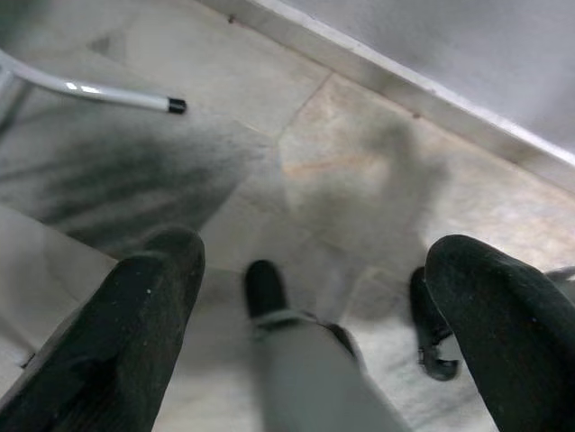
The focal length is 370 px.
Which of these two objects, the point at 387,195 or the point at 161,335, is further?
the point at 387,195

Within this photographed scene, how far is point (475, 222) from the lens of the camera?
667 mm

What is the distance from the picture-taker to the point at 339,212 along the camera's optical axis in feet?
2.18

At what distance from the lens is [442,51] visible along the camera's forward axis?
0.52 meters

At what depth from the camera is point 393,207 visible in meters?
0.67

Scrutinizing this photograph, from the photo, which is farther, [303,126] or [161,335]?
[303,126]

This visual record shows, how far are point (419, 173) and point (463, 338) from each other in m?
0.63

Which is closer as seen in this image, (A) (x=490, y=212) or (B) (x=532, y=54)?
(B) (x=532, y=54)

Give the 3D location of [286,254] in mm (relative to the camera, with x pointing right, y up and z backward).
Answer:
(-2, -70, -657)

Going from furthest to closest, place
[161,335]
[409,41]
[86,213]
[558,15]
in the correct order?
[86,213], [409,41], [558,15], [161,335]

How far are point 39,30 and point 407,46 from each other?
68.7 cm

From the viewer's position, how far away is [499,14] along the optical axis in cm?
41.8

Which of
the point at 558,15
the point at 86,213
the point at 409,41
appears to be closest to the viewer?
the point at 558,15

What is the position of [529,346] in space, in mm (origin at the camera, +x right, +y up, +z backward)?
(42, -22, -62)

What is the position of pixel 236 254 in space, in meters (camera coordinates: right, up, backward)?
(-0.090, -0.069, -0.655)

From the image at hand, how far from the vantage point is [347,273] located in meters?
0.66

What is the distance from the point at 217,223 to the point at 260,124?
197mm

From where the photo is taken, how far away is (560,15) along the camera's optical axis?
0.39m

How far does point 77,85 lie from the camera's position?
23.04 inches

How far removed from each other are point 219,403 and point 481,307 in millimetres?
657

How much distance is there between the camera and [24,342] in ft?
2.07

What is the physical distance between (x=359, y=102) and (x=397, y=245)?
276 millimetres

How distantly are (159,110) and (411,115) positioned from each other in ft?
1.52
